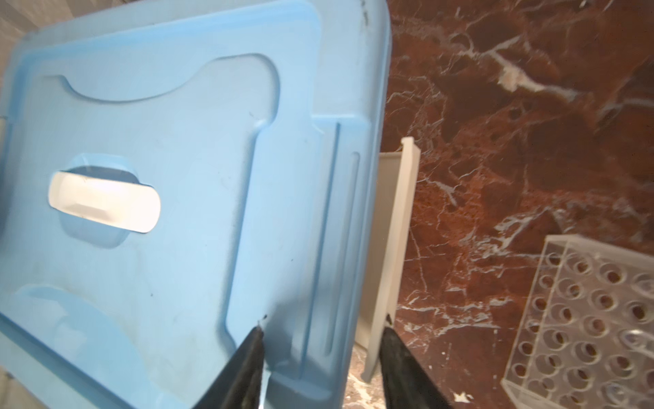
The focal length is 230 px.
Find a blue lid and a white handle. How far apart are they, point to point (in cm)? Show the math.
Blue lid: at (221, 103), depth: about 11.6 cm
White handle: at (123, 205), depth: about 13.3 cm
Gap in the image plane: about 8.0 cm
Depth gap = 13.3 - 11.6 = 1.7 cm
Distance = sqrt(gap in the image plane^2 + depth gap^2) = sqrt(8.0^2 + 1.7^2) = 8.2 cm
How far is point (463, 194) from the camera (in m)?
0.23
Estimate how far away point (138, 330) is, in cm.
12.4
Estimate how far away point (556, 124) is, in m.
0.21
